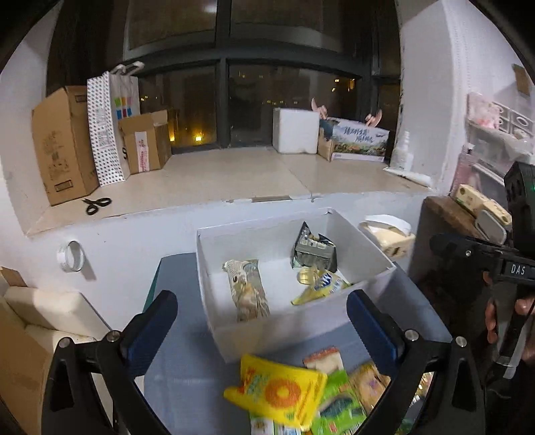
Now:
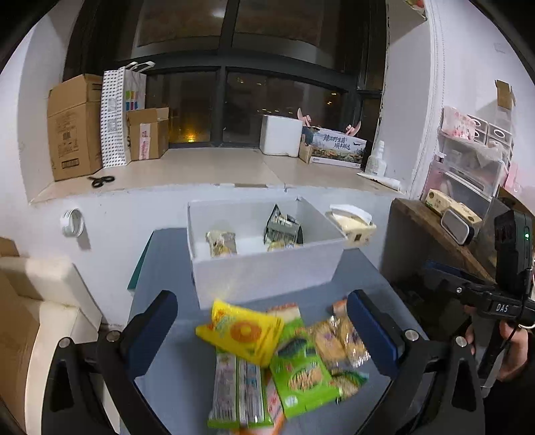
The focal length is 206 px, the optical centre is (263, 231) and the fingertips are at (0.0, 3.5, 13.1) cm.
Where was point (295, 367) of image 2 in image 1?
[339, 427]
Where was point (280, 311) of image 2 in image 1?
[319, 360]
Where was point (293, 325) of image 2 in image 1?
[337, 381]
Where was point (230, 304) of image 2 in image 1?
[261, 358]
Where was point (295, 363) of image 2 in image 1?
[339, 423]
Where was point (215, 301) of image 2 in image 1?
[243, 356]
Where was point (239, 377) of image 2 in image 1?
out of view
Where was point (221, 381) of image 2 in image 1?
out of view
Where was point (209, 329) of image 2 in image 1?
[240, 392]
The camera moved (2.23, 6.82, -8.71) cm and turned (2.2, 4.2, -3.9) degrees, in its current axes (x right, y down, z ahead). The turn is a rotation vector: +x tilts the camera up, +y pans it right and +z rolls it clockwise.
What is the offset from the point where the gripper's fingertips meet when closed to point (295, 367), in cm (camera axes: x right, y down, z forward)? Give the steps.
In image 1: (339, 427)
Lens distortion: too large to triangulate
Depth by eye ≈ 23.5 cm
Right of the camera ≈ 4.3 cm
Down from the camera ≈ 18.5 cm
From the fingertips = (right, down, depth) - fingertips = (4.3, 18.5, 23.5) - (0.0, 3.5, 13.1) = (4.3, 15.0, 10.4) cm
If I closed now, would that point be between the fingertips? no
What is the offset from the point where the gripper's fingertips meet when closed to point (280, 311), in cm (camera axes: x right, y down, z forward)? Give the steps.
In image 1: (319, 360)
Lens distortion: too large to triangulate
Depth by eye ≈ 34.4 cm
Right of the camera ≈ 2.9 cm
Down from the camera ≈ 14.0 cm
From the fingertips = (right, down, depth) - fingertips = (2.9, 14.0, 34.4) - (0.0, 3.5, 13.1) = (2.9, 10.5, 21.3) cm
If I closed now, would that point be between the fingertips? no
